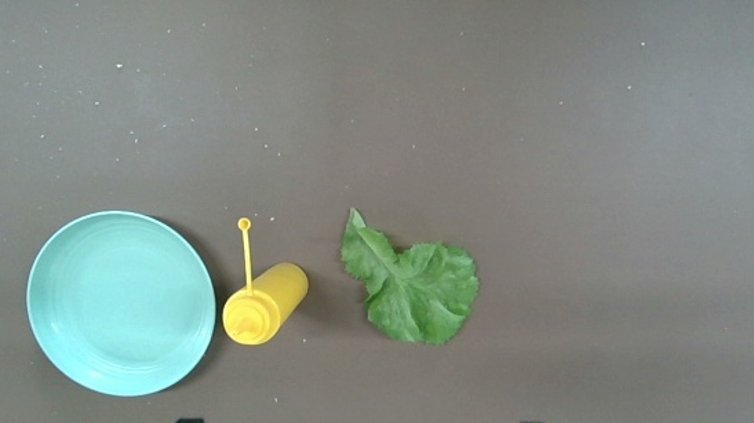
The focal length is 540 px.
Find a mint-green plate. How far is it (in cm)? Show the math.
Position in the image: (120, 292)
Edge pixels: (35, 260), (208, 346)
Span in pixels = sqrt((208 - 35)**2 + (346 - 260)**2) = 193 px
Physical span ~ 19.8 cm
Depth = focal length * physical span / span in pixels = 540 * 19.8 / 193 = 55.4 cm
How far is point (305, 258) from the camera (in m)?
0.575
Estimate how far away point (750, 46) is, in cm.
54.9
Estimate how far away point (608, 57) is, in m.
0.550
